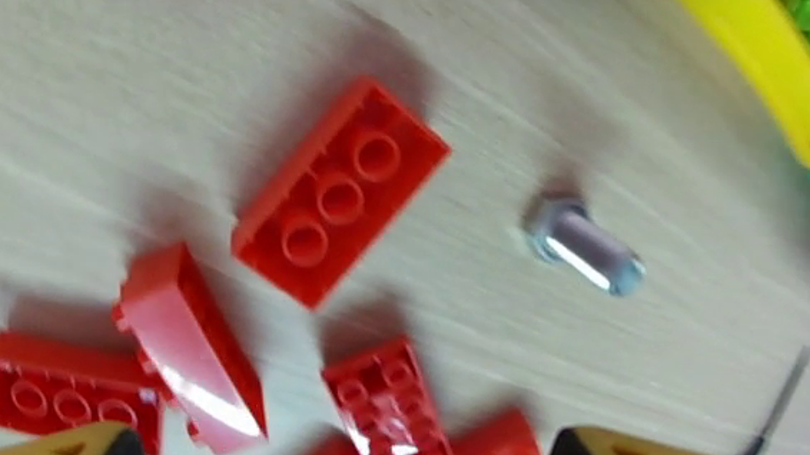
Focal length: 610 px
Would turning the camera to the right make the metal bolt at x=561, y=232 drift toward the edge of the frame?
A. yes B. no
B
In the picture, if the metal bolt at x=561, y=232 slid a little to the left, would the sideways gap between the metal bolt at x=561, y=232 and the red lego at x=371, y=155 widen?
A. no B. yes
A
Scanning this photo from bottom to top, which do you reach first, the red lego at x=371, y=155 or the metal bolt at x=561, y=232?
A. the metal bolt B. the red lego
A
